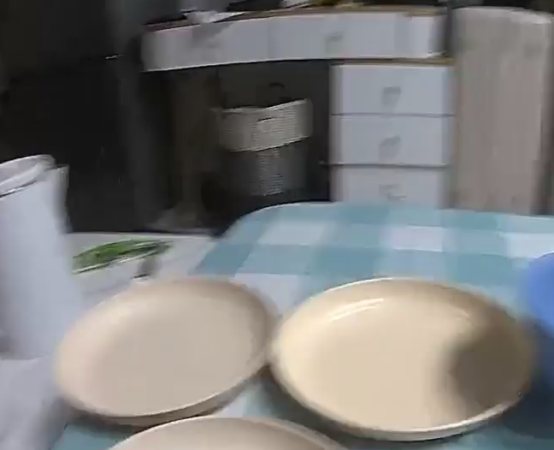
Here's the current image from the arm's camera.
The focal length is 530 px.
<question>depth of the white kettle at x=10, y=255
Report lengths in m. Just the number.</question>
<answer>0.589</answer>
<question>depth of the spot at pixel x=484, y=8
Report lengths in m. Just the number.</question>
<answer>1.376</answer>
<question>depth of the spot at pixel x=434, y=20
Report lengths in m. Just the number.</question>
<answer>1.447</answer>
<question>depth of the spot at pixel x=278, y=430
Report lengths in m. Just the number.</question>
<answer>0.312</answer>
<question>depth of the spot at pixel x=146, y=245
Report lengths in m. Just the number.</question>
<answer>0.873</answer>
